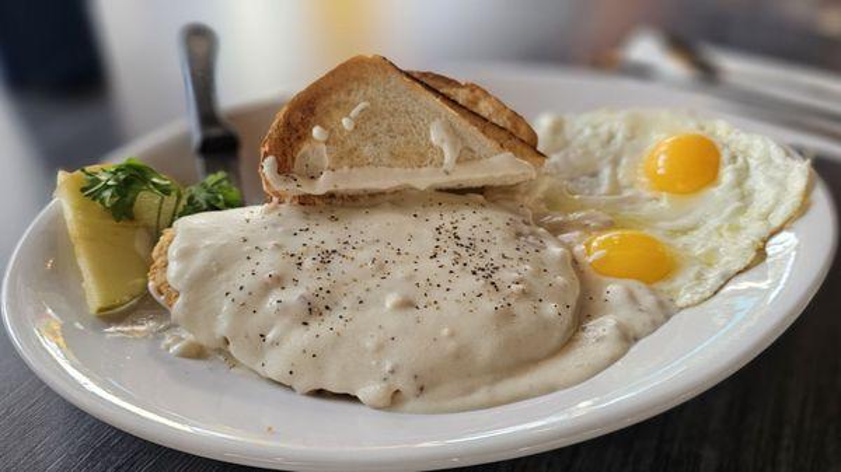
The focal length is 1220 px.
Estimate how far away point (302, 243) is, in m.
0.50
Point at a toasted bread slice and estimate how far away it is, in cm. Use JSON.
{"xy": [384, 137], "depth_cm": 53.6}
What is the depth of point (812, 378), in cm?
52.9
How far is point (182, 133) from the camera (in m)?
0.63
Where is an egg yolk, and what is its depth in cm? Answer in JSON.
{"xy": [628, 255], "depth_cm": 51.8}
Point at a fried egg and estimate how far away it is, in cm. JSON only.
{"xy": [665, 195], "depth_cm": 57.7}
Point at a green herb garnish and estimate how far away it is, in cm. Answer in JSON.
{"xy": [159, 185], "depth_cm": 53.5}
